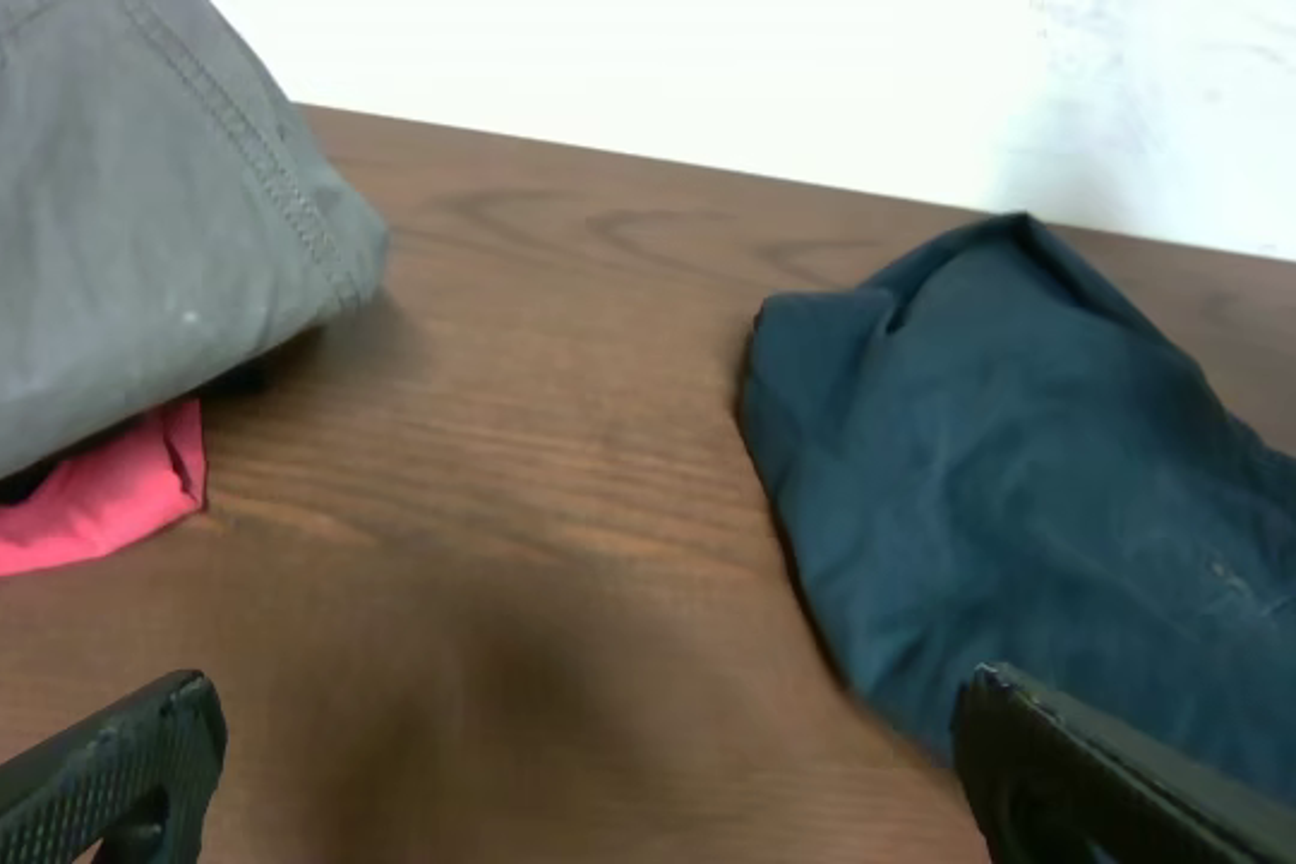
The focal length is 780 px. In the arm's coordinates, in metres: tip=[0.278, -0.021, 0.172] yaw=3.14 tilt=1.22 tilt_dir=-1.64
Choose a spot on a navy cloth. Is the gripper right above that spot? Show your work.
Navy cloth: at (978, 454)
Spot straight below the gripper: below the image
Offset right in the image ≈ 0.201 m
Offset up in the image ≈ 0.190 m
Image right, in the arm's axes = (cos(yaw), sin(yaw)) = (cos(3.14), sin(3.14)) = (-1.000, 0.002)
Image up, in the arm's axes = (-sin(yaw), cos(yaw)) = (-0.002, -1.000)
Move = offset right · image right + offset up · image up = 0.201 · (-1.000, 0.002) + 0.190 · (-0.002, -1.000) = (-0.201, -0.190) m
New position = tip + move = (0.278, -0.021) + (-0.201, -0.190) = (0.077, -0.211) m
Length of the move = √((-0.201)² + (-0.190)²) = 0.277 m
Lined up (within 0.02 m)? 0.277 ≥ 0.02, so no
